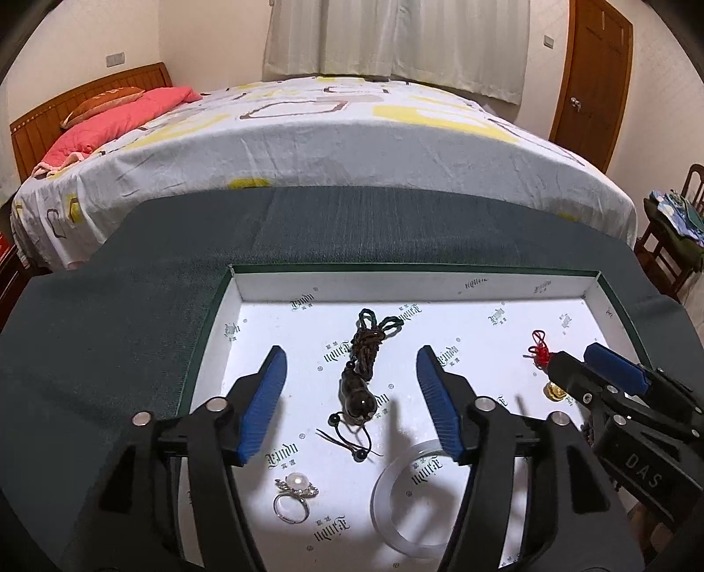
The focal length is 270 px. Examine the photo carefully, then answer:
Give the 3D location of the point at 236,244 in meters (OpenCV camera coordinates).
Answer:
(-0.119, -0.041, 0.260)

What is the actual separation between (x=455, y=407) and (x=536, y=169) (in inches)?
17.52

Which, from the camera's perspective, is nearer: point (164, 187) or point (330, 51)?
point (164, 187)

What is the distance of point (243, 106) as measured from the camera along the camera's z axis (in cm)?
57.8

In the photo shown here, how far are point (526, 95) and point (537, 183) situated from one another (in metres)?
1.697

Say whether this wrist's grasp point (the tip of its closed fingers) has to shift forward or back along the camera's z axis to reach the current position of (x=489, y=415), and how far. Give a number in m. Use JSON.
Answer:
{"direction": "back", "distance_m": 0.063}

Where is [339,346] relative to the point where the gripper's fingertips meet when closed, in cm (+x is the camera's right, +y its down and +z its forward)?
(-0.8, 0.5, 4.0)

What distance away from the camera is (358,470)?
117 millimetres

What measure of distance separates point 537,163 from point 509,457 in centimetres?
46.0

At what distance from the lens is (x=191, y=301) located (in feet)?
0.631

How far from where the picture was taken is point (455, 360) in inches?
6.46

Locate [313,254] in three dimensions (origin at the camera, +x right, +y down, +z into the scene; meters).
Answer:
(-0.037, -0.029, 0.259)

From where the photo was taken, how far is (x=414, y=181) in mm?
375

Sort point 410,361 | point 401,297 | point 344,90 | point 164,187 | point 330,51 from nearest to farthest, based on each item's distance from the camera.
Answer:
point 410,361 < point 401,297 < point 164,187 < point 344,90 < point 330,51

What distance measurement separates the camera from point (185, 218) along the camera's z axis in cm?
30.2

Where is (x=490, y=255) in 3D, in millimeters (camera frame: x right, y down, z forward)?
(150, -31, 267)

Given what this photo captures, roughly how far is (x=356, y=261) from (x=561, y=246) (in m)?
0.286

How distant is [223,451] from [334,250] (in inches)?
8.70

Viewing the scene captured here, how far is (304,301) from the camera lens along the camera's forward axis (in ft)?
0.633

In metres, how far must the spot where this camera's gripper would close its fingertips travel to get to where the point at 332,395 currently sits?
0.036

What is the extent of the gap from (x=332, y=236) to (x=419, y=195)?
15.4cm

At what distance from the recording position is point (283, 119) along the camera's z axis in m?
0.376

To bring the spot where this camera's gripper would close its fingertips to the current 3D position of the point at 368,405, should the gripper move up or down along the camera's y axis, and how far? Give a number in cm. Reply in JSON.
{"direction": "down", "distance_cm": 3.0}

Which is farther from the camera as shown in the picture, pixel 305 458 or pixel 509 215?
pixel 509 215

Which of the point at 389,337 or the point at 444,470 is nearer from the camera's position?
the point at 444,470

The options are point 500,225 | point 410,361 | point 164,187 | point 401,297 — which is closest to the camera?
point 410,361

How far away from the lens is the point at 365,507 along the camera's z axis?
0.336ft
